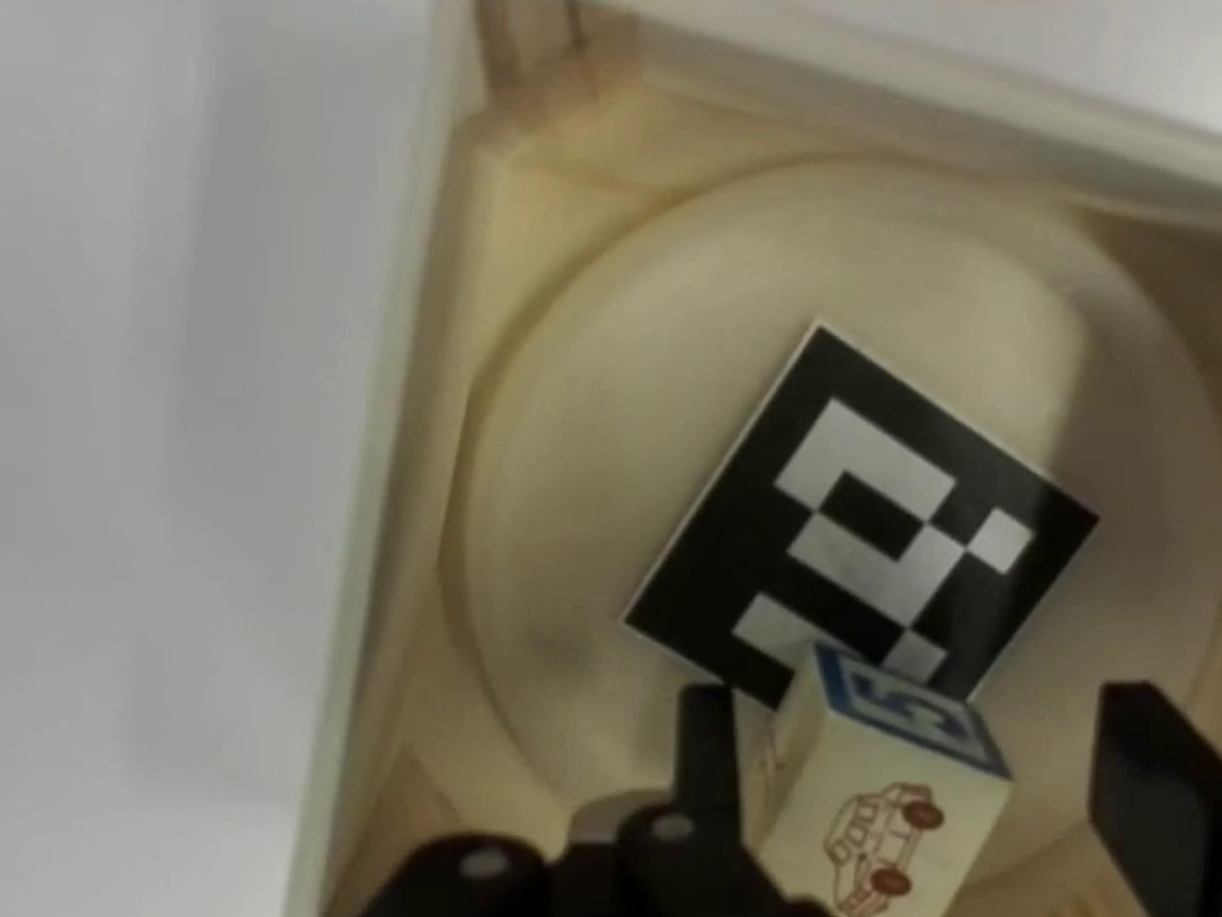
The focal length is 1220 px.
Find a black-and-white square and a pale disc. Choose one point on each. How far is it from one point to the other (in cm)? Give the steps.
Black-and-white square: at (863, 513), depth ≈ 18.2 cm
Pale disc: at (630, 415), depth ≈ 17.7 cm
Offset in the image plane ≈ 3.7 cm
Depth offset = 18.2 - 17.7 = 0.5 cm
Total distance = √(offset in the image plane² + depth offset²) = √(3.7² + 0.5²) = 3.7 cm
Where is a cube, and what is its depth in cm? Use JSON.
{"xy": [888, 800], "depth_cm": 16.5}
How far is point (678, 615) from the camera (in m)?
0.186
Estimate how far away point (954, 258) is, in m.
0.171
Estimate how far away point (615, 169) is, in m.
0.164
